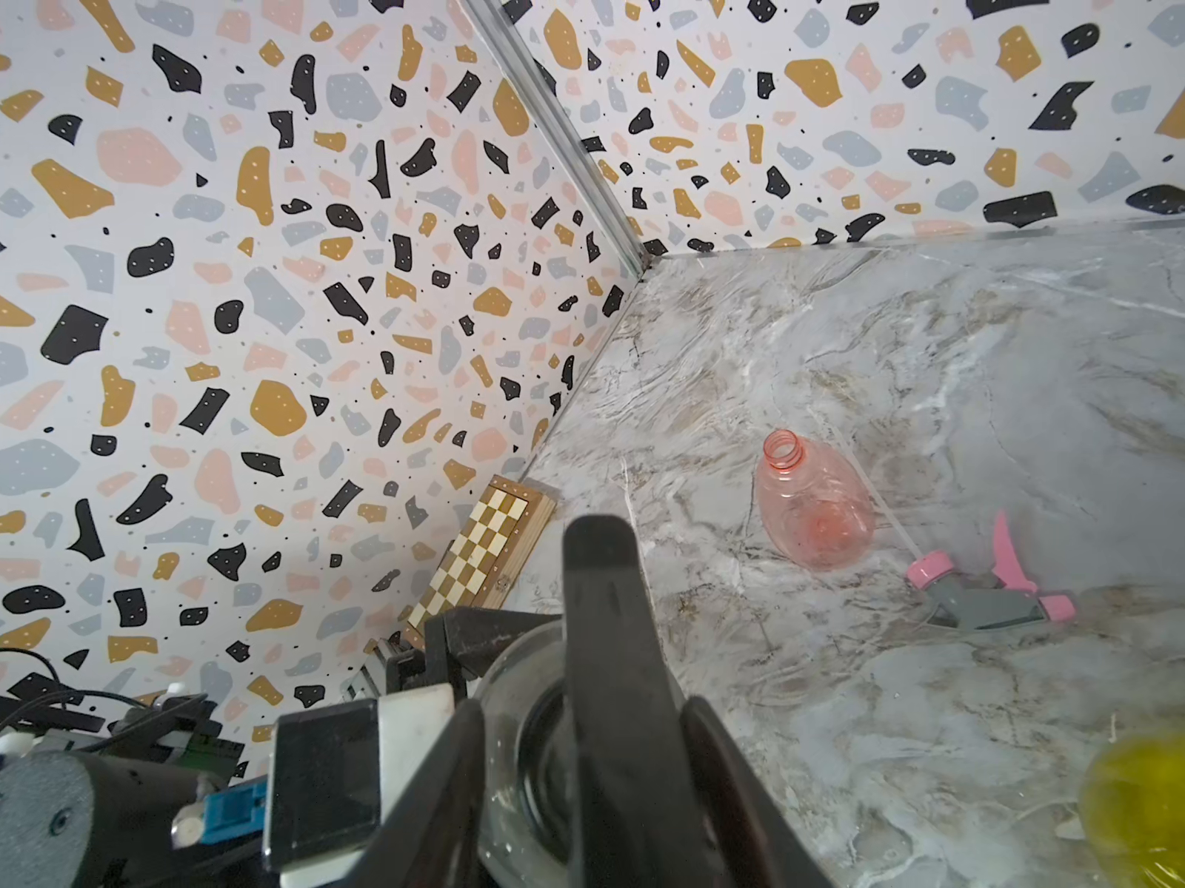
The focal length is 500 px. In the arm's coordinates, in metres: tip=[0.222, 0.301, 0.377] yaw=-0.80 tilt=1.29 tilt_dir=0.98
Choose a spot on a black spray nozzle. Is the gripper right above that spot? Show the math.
Black spray nozzle: pixel (606, 615)
Where the gripper would land: (916, 883)
Offset right in the picture ≈ 0.015 m (measured in the arm's xy plane; from this camera angle, the point appears left of the landing spot)
Offset up in the picture ≈ 0.011 m
Picture right, in the arm's axes = (cos(yaw), sin(yaw)) = (cos(-0.80), sin(-0.80)) = (0.697, -0.717)
Picture up, in the arm's axes = (-sin(yaw), cos(yaw)) = (0.717, 0.697)
Move = offset right × picture right + offset up × picture up = 0.015 × (0.697, -0.717) + 0.011 × (0.717, 0.697) = (0.018, -0.003) m
Goal = tip + move = (0.222, 0.301) + (0.018, -0.003) = (0.240, 0.298) m
Distance to move = √(0.018² + (-0.003)²) = 0.018 m
Lined up (within 0.02 m)? 0.018 < 0.02, so yes
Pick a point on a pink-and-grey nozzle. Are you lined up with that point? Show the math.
Pink-and-grey nozzle: pixel (989, 597)
Where the gripper would land: (916, 883)
Offset right in the picture ≈ 0.107 m
Offset up in the picture ≈ 0.140 m
Picture right, in the arm's axes = (cos(yaw), sin(yaw)) = (cos(-0.80), sin(-0.80)) = (0.697, -0.717)
Picture up, in the arm's axes = (-sin(yaw), cos(yaw)) = (0.717, 0.697)
Move = offset right × picture right + offset up × picture up = 0.107 × (0.697, -0.717) + 0.140 × (0.717, 0.697) = (0.175, 0.021) m
Goal = tip + move = (0.222, 0.301) + (0.175, 0.021) = (0.397, 0.322) m
Distance to move = √(0.175² + 0.021²) = 0.176 m
Lined up (within 0.02 m)? 0.176 ≥ 0.02, so no
